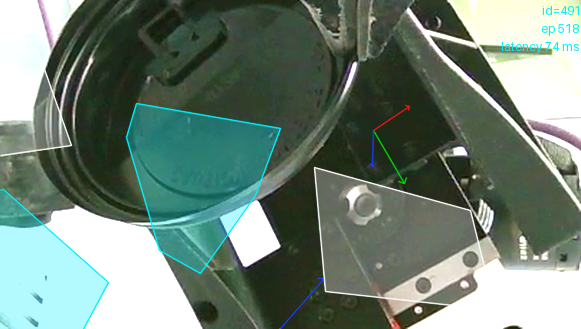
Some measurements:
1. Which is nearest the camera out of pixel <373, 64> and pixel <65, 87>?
pixel <65, 87>
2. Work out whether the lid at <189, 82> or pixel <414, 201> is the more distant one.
pixel <414, 201>
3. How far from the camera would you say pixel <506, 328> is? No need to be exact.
23 centimetres
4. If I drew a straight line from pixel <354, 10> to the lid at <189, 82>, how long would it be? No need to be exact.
8 centimetres
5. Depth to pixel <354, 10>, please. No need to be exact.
10 centimetres
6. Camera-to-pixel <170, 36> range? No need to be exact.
18 centimetres
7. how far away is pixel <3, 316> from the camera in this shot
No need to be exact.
74 centimetres
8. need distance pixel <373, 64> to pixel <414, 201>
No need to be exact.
6 centimetres
